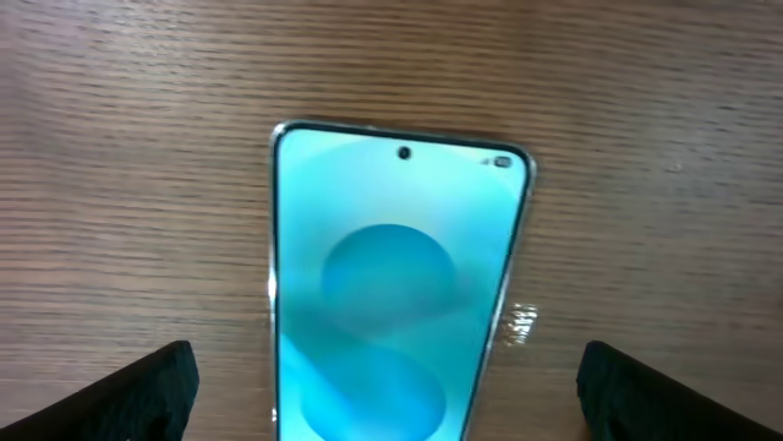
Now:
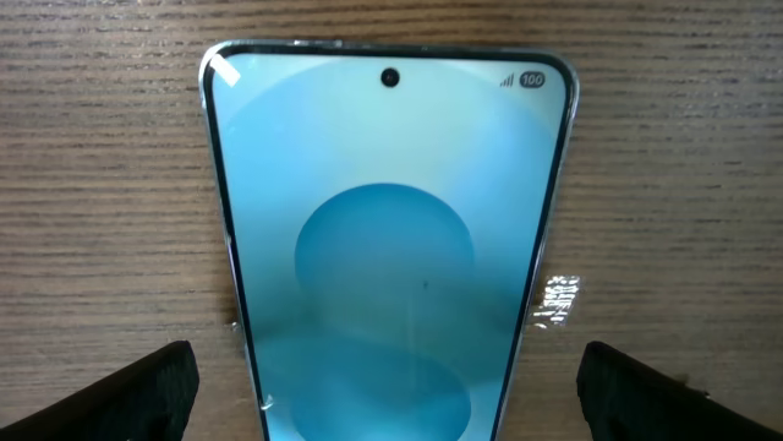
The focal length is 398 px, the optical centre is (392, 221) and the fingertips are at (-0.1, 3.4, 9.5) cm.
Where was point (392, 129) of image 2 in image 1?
[402, 187]
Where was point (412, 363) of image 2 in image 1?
[402, 364]
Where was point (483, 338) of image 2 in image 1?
[458, 347]
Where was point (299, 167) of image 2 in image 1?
[333, 209]
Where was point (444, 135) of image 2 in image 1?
[439, 194]
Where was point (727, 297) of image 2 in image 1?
[649, 329]
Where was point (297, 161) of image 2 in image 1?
[332, 205]
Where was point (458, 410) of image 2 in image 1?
[435, 407]
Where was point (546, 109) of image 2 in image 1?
[511, 182]
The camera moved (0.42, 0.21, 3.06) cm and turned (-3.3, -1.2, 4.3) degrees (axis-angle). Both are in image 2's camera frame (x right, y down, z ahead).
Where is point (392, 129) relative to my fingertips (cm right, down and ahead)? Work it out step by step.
In image 1: (402, 187)
Lens distortion: small
Without the rotation = (402, 187) rotated by (3.3, 1.2, -4.3) degrees = (407, 163)
Shift in y = 163 - 129 = 34 px
Pixels from centre = 163 - 221 = -58 px
Depth = (focal length * move down - pixels from centre * move ahead) / shift = (398 * 0.21 - (-58) * 3.06) / 34 = (83.58 - (-177.48)) / 34 = 261.06 / 34 = 7.7 cm
Right of the camera = (x - centre x) * depth / focal length = (392 - 392) * 7.7 / 398 = 0.0 cm
Down from the camera = (y - centre y) * depth / focal length = (129 - 221) * 7.7 / 398 = -1.8 cm
Offset = (right, down, depth) - fingertips = (0.0, -1.8, 7.7) - (-0.1, 3.4, 9.5) = (0.1, -5.2, -1.8) cm
Would the fingertips close on that exact spot? no
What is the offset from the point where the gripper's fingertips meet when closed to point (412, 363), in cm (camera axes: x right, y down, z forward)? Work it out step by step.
In image 1: (402, 364)
Lens distortion: small
Without the rotation = (402, 364) rotated by (3.3, 1.2, -4.3) degrees = (420, 337)
Shift in y = 337 - 363 = -26 px
Pixels from centre = 337 - 221 = 116 px
Depth = (focal length * move down - pixels from centre * move ahead) / shift = (398 * 0.21 - 116 * 3.06) / (-26) = (83.58 - 354.96) / (-26) = -271.38 / (-26) = 10.4 cm
Right of the camera = (x - centre x) * depth / focal length = (412 - 392) * 10.4 / 398 = 0.5 cm
Down from the camera = (y - centre y) * depth / focal length = (363 - 221) * 10.4 / 398 = 3.7 cm
Offset = (right, down, depth) - fingertips = (0.5, 3.7, 10.4) - (-0.1, 3.4, 9.5) = (0.6, 0.3, 0.9) cm
Would the fingertips close on that exact spot? maybe
